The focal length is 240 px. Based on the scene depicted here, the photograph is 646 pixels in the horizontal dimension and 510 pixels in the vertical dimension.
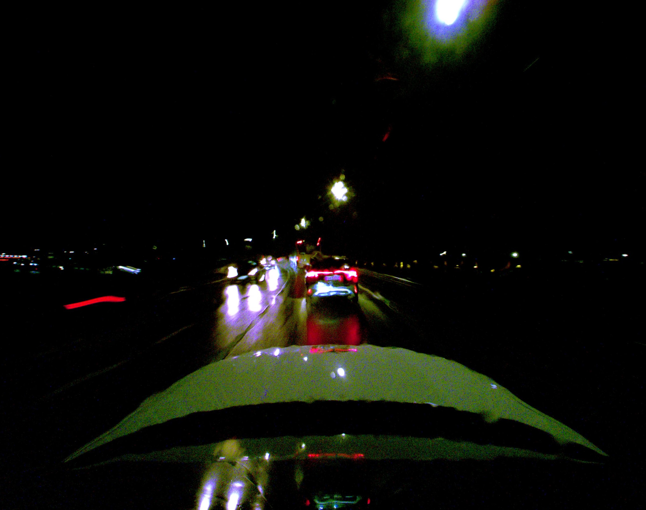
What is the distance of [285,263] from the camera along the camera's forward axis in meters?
57.2

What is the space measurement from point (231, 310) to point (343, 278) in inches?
130

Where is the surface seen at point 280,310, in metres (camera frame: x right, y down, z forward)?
(-1.32, 1.58, 6.72)

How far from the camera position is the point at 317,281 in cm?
695

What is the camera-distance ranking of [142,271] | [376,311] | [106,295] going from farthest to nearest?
[142,271] → [376,311] → [106,295]

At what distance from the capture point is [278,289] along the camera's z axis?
1111 cm

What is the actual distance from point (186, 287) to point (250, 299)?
549cm

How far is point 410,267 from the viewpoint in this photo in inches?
572

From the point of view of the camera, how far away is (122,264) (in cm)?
1235

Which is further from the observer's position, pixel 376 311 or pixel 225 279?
pixel 225 279

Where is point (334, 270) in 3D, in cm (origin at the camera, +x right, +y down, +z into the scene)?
(20, 47, 697)

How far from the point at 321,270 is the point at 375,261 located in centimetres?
1552

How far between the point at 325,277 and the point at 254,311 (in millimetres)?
2208

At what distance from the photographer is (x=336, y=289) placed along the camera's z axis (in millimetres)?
6860

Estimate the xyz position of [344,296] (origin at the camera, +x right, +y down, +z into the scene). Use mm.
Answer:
(488, 1210, 6887)

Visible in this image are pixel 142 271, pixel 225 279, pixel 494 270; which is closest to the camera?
pixel 494 270

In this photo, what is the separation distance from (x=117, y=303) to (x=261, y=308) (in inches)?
128

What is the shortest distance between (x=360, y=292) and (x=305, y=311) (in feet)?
5.38

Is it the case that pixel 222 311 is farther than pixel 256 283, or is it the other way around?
pixel 256 283

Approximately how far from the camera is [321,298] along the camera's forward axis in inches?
269

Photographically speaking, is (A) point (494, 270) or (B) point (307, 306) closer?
(B) point (307, 306)

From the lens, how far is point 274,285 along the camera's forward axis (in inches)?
518

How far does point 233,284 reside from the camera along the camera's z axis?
14330 mm
